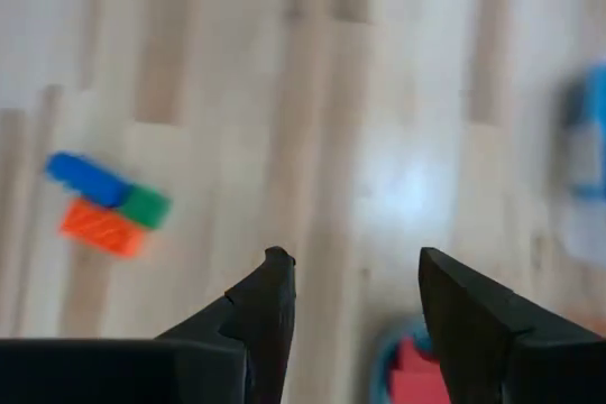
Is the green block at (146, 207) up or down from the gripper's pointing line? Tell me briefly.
The gripper should go down.
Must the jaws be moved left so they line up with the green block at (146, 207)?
yes
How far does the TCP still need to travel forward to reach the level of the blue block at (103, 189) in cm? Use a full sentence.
The forward distance from the fingertips along the tool axis to the blue block at (103, 189) is 19.8 centimetres.
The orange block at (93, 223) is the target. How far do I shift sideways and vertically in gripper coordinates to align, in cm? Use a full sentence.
Move the gripper 20.9 centimetres to the left and 7.1 centimetres down.
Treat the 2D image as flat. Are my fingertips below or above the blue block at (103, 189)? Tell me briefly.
In the 2D image, the fingertips are below the blue block at (103, 189).
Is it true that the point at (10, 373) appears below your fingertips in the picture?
Yes.
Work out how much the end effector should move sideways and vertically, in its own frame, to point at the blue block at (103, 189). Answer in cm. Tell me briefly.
Go 19.5 centimetres to the left and 4.0 centimetres down.
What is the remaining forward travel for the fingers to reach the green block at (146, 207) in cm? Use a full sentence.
The approach-axis offset between the TCP and the green block at (146, 207) is 20.2 centimetres.
